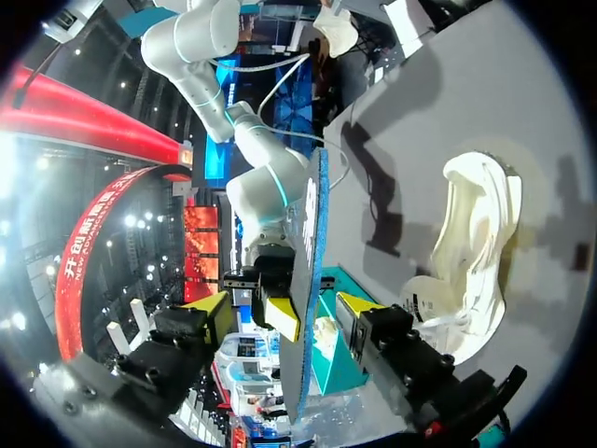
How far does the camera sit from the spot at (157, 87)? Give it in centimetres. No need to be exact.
415 centimetres
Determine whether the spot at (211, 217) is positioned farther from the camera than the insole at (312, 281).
yep
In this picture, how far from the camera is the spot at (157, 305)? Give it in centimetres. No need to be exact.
510 centimetres
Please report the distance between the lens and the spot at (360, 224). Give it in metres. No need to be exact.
0.58 metres
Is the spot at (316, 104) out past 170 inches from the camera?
nope
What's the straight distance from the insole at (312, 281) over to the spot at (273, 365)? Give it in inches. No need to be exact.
216 inches
